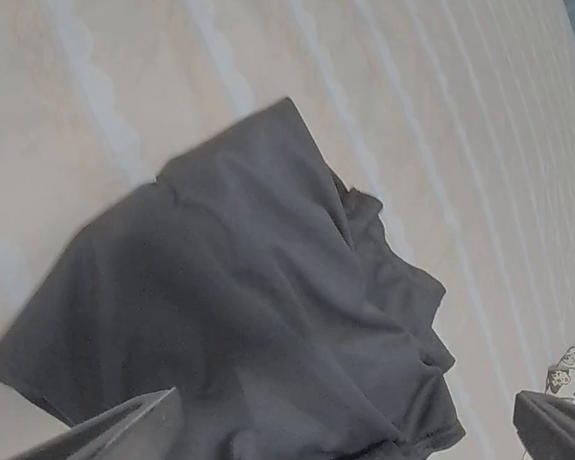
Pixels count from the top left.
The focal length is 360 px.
When you look at this picture and think about how far things are from the camera, which would you say is nearer, the spot at pixel column 426, row 232 or the spot at pixel column 40, row 209? Tell me briefly.
Looks like the spot at pixel column 40, row 209.

Please report the distance between the lens and the spot at pixel column 477, row 24. No need to be exact. Tell me briefly.
Around 40 cm.

Determine the distance from the spot at pixel column 477, row 24 to the spot at pixel column 40, row 209. No need to be exact. Tell me briefly.
Around 51 cm, point to point.

Give me the range from the camera to the spot at pixel column 79, row 281. No need to be exact. Answer in a sentence.
It's roughly 15 cm from the lens.

Depth order question: does the spot at pixel column 109, row 342 come after the spot at pixel column 288, row 377 going away from the camera? (Y/N)
N

